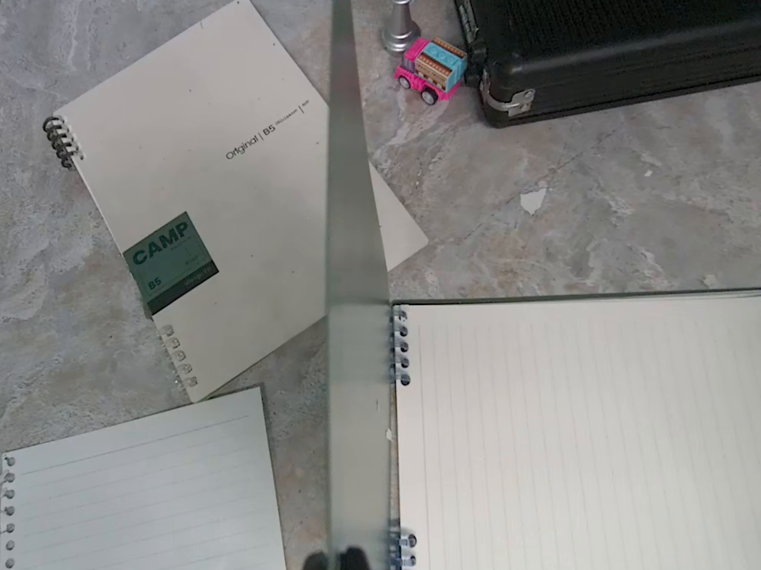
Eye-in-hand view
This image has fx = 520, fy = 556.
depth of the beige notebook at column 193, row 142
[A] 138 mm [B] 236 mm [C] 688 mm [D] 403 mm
[D]
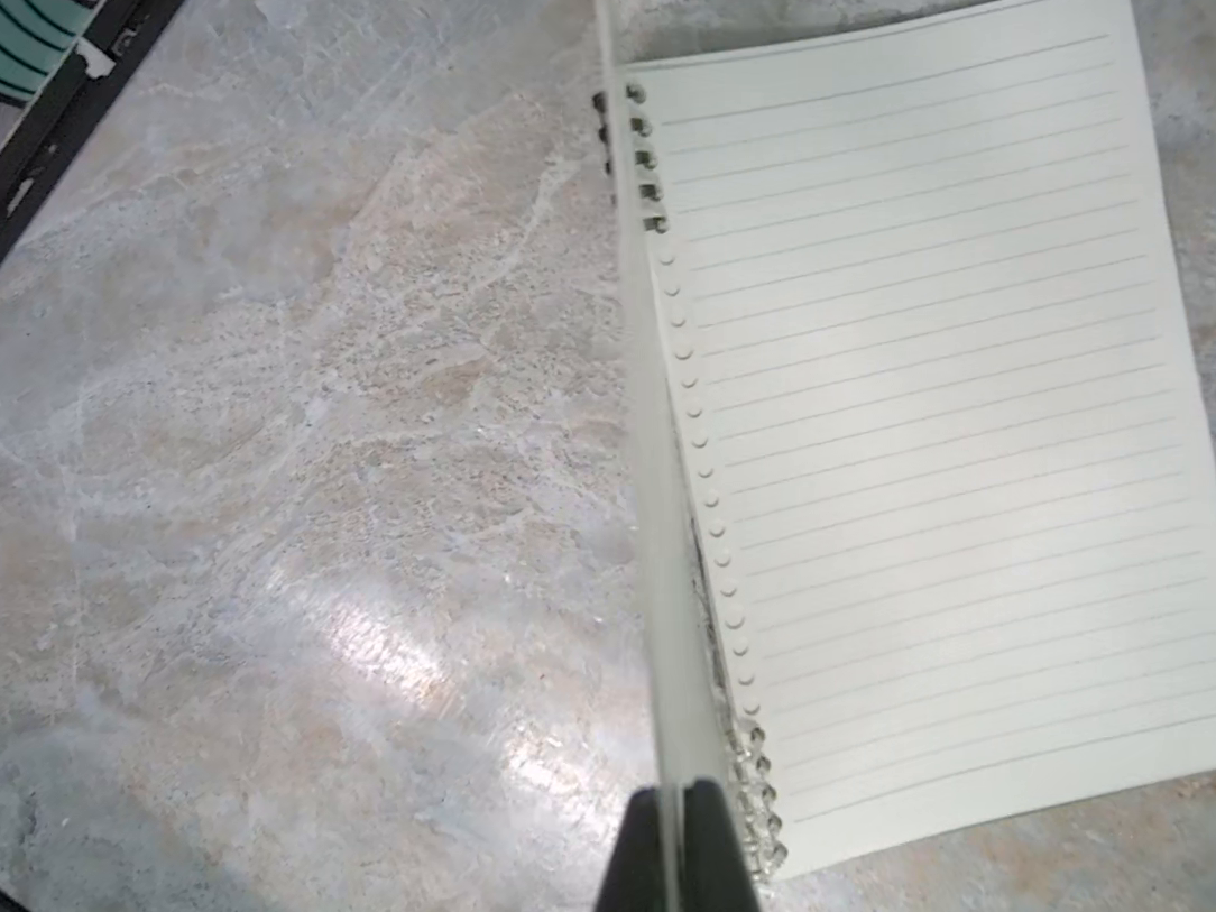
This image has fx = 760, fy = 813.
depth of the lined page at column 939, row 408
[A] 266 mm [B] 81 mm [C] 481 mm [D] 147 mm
[A]
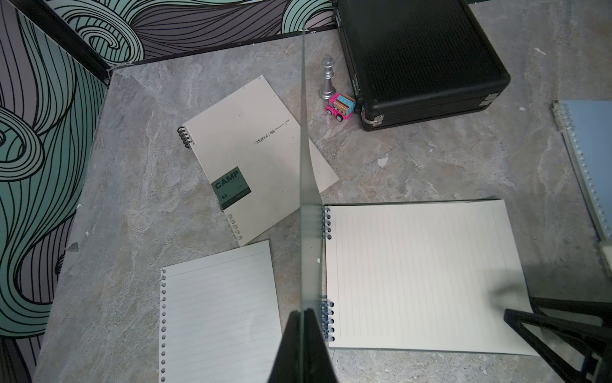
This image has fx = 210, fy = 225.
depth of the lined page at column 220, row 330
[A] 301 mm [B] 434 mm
[A]
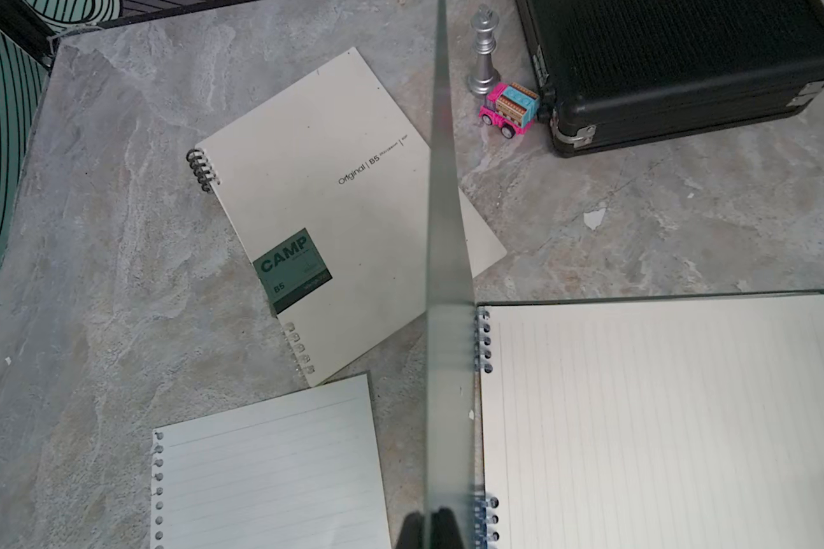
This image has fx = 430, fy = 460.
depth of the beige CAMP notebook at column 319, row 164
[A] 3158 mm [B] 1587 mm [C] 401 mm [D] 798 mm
[C]
